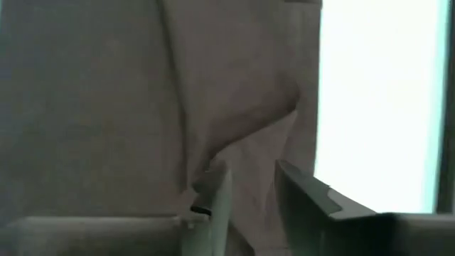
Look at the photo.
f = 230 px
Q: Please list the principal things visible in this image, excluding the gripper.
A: Grey-brown fabric; a bright white area.
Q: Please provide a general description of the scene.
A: A dark, muted cloth-like material with several creases fills most of the view. A very bright white area stands out against it on the right side. Dark parts of a gripper extend into the picture along the bottom edge, and the image is somewhat blurry.
Q: From the wrist camera view, how far is the point at (242, 135) from the fingertips?
A: 9.0 cm
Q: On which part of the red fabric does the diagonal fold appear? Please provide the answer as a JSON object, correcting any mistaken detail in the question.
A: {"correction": "The fabric is grey-brown, not red.", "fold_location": "towards the lower right of the fabric"}
